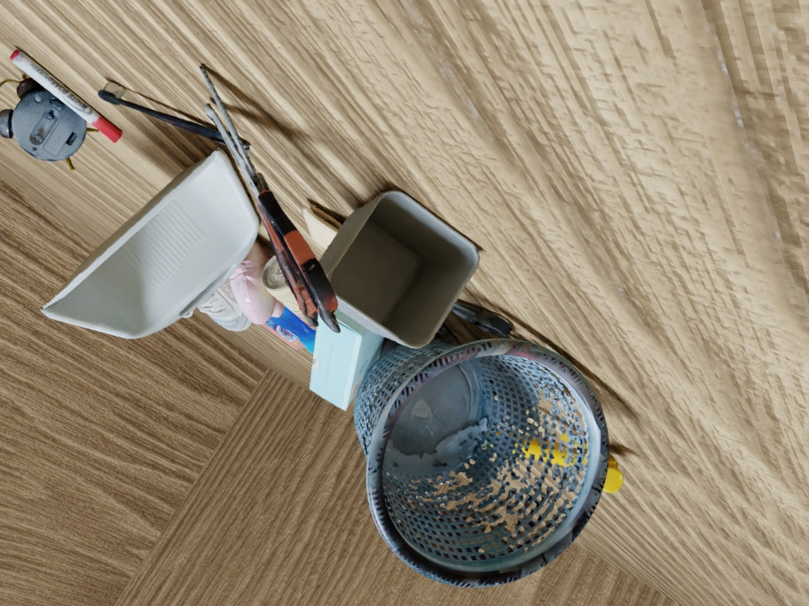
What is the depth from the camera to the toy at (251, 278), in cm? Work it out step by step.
Opposite edges: (257, 240), (278, 315)
Real size across the view: about 10.2 cm
Size in pixels = sqrt((278 - 257)^2 + (315 - 240)^2) = 78 px
Focal length: about 810 px
Depth = focal length * real size / size in pixels = 810 * 10.2 / 78 = 105.9 cm
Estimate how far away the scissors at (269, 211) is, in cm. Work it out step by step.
Opposite edges: (200, 65), (335, 332)
Real size across the view: about 22.1 cm
Size in pixels = sqrt((335 - 200)^2 + (332 - 65)^2) = 299 px
Depth = focal length * real size / size in pixels = 810 * 22.1 / 299 = 59.9 cm
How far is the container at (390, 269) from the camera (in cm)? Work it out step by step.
Opposite edges: (337, 231), (450, 312)
Real size across the view: about 10.8 cm
Size in pixels = sqrt((450 - 337)^2 + (312 - 231)^2) = 139 px
Depth = focal length * real size / size in pixels = 810 * 10.8 / 139 = 62.9 cm
